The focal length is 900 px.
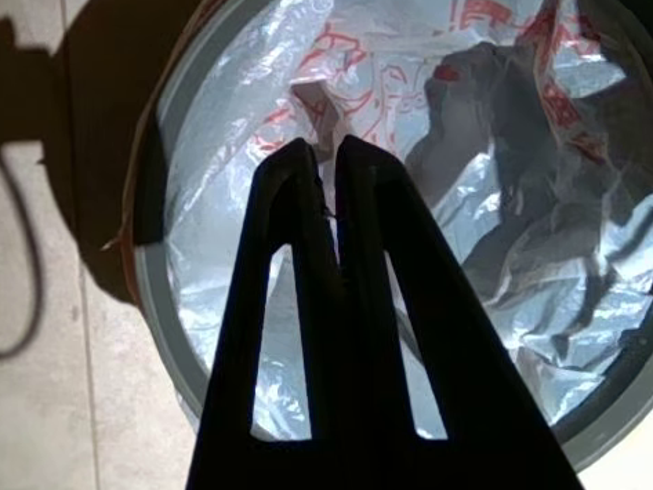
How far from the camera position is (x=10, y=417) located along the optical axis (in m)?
0.635

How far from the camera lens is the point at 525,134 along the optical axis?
1.371ft

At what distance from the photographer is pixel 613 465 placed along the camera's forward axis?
2.490 ft

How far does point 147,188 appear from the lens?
34.9cm

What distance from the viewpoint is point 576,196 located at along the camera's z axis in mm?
416

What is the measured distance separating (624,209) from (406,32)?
0.126 metres

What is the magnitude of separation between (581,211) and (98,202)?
0.347 meters

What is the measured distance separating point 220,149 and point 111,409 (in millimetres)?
345

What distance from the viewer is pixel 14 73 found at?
1.954 ft

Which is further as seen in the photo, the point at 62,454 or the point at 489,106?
the point at 62,454

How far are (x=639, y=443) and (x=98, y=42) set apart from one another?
53.3cm

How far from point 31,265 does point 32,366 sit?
0.074 m

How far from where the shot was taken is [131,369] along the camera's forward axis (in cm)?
65.1

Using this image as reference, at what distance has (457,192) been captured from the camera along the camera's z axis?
42.0 cm

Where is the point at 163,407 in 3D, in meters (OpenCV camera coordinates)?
(-0.124, 0.121, 0.664)

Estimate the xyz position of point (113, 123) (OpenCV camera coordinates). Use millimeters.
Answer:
(-152, -85, 618)

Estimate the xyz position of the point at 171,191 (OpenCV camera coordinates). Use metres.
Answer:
(-0.063, -0.021, 0.354)

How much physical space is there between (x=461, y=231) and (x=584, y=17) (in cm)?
10.8

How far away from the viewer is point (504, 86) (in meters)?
0.417

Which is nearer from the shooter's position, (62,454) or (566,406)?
(566,406)
